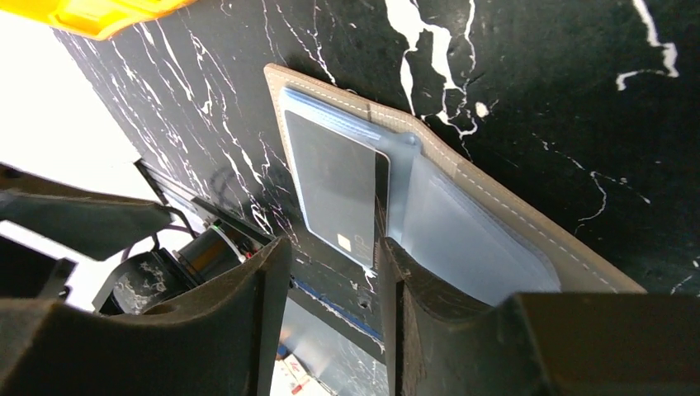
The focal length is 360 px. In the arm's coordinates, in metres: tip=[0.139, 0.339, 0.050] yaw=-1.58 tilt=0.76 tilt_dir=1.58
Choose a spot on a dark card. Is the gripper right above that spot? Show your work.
Dark card: at (338, 181)
Going straight down, the gripper lands at: (366, 213)
Gap right in the picture ≈ -0.016 m
Gap up in the picture ≈ 0.010 m
Picture right, in the arm's axes = (cos(yaw), sin(yaw)) = (cos(-1.58), sin(-1.58)) = (-0.009, -1.000)
Picture up, in the arm's axes = (-sin(yaw), cos(yaw)) = (1.000, -0.009)
Move = gap right × picture right + gap up × picture up = -0.016 × (-0.009, -1.000) + 0.010 × (1.000, -0.009) = (0.010, 0.016) m
New position = tip + move = (0.139, 0.339) + (0.010, 0.016) = (0.149, 0.355) m
Length of the move = √(0.010² + 0.016²) = 0.019 m
Lined up (within 0.02 m)? 0.019 < 0.02, so yes
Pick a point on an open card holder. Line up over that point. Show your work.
Open card holder: at (487, 223)
Going straight down, the gripper lands at: (366, 213)
Gap right in the picture ≈ 0.049 m
Gap up in the picture ≈ 0.044 m, ignoring height (the point only appears below the landing spot because of the viewpoint)
Picture right, in the arm's axes = (cos(yaw), sin(yaw)) = (cos(-1.58), sin(-1.58)) = (-0.009, -1.000)
Picture up, in the arm's axes = (-sin(yaw), cos(yaw)) = (1.000, -0.009)
Move = gap right × picture right + gap up × picture up = 0.049 × (-0.009, -1.000) + 0.044 × (1.000, -0.009) = (0.044, -0.049) m
New position = tip + move = (0.139, 0.339) + (0.044, -0.049) = (0.183, 0.290) m
Length of the move = √(0.044² + (-0.049)²) = 0.066 m
Lined up already (within 0.02 m)? 0.066 ≥ 0.02, so no
